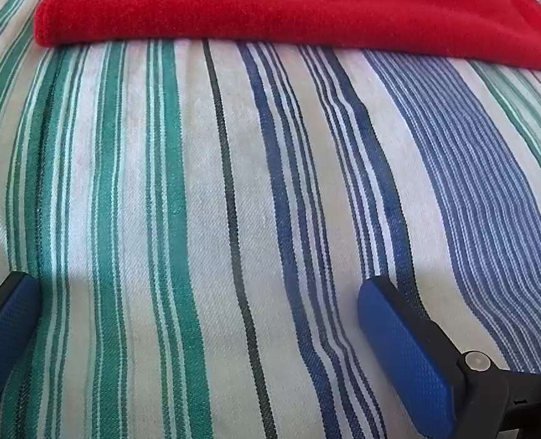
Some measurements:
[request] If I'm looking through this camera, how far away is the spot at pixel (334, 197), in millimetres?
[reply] 121 mm
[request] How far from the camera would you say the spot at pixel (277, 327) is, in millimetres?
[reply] 96 mm
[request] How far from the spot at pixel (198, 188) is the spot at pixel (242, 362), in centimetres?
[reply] 5.2 cm
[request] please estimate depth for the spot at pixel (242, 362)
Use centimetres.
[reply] 9.0 cm
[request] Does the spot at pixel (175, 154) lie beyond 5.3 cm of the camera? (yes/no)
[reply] yes
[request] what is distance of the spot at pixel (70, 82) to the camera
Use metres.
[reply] 0.125 m
